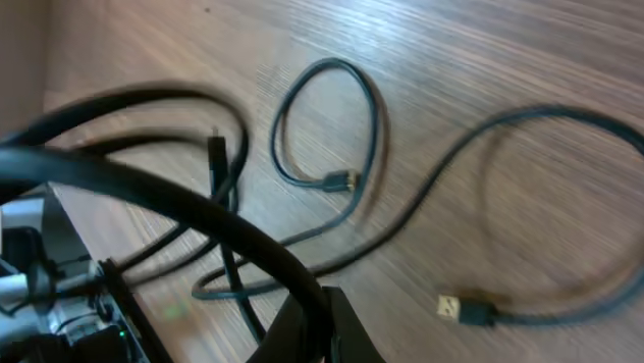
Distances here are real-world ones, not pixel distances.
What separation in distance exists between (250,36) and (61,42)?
526 millimetres

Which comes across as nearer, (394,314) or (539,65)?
(539,65)

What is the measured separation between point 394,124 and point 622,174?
12.2 centimetres

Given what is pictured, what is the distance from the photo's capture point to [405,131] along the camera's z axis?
0.223 m

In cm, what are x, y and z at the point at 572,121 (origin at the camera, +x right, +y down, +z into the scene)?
(12.8, -3.1, 16.9)

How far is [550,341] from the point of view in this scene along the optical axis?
0.183m

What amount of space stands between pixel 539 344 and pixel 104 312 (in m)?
0.567

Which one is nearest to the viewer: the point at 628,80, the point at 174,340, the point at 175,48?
the point at 628,80

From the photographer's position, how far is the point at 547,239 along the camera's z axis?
180 mm

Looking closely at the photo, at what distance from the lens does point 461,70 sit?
0.198 meters

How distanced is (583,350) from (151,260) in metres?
0.477

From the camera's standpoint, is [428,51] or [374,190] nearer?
[428,51]

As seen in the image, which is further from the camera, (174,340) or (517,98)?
(174,340)

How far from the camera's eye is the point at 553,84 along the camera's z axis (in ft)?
0.565

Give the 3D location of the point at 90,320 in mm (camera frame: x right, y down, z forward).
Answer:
(-362, 217, 507)

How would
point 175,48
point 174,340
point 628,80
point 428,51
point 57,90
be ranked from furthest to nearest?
point 57,90 → point 174,340 → point 175,48 → point 428,51 → point 628,80

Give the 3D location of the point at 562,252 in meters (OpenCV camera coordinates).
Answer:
(0.129, 0.038, 0.176)

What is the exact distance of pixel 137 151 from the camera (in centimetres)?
45.7

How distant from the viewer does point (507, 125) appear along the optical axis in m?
0.186

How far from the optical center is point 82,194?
60.5 cm

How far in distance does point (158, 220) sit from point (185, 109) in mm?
162

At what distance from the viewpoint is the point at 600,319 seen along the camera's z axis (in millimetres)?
169

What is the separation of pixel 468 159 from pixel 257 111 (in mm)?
189
